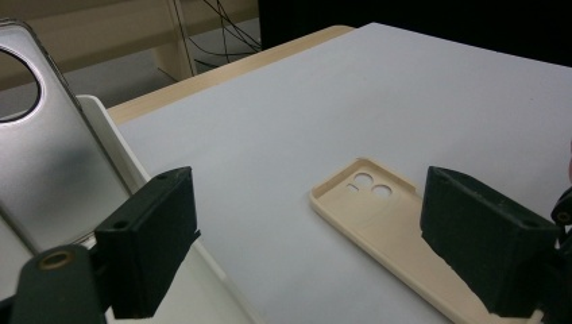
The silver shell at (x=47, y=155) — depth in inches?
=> 8.3
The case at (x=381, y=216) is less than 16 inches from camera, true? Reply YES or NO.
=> YES.
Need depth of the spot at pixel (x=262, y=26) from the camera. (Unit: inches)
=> 59.4
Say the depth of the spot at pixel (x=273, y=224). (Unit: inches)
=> 9.8
